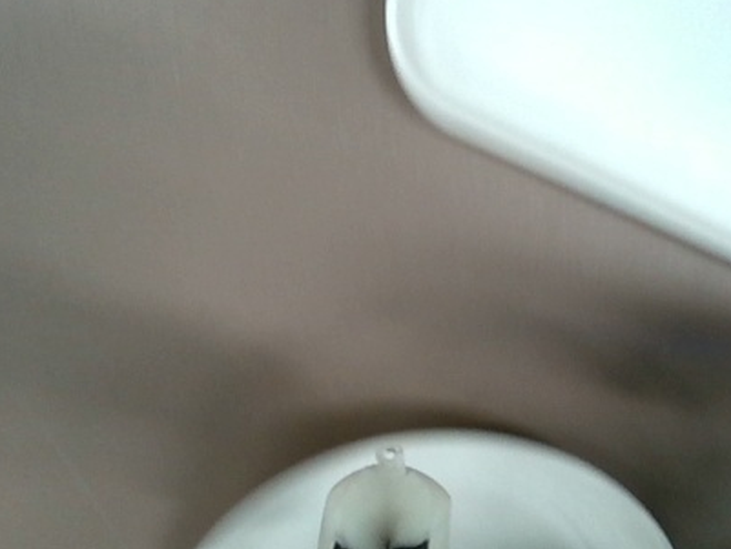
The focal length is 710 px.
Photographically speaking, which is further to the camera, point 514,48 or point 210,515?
point 210,515

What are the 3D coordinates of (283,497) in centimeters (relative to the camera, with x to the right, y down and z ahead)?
(-2.8, 7.6, 23.8)

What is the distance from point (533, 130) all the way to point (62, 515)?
0.205 meters

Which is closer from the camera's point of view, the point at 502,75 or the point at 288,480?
the point at 502,75

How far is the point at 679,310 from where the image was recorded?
0.239 metres

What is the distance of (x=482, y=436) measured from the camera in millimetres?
240

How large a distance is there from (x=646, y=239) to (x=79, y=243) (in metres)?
0.183

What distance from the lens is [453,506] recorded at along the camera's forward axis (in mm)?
237

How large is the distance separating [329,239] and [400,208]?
2.5 cm

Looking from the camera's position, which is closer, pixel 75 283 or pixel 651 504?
pixel 75 283

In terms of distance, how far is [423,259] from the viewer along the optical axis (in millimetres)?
232

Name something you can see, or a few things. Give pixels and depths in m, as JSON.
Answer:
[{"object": "bun", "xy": [385, 509], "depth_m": 0.141}]

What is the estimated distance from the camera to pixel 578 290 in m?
0.236

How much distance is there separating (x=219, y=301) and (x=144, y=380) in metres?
0.037

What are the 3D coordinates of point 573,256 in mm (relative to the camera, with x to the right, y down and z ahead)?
(70, -6, 234)

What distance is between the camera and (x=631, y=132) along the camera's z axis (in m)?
0.220

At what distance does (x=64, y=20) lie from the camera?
8.45 inches

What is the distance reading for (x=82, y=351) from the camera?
0.772ft
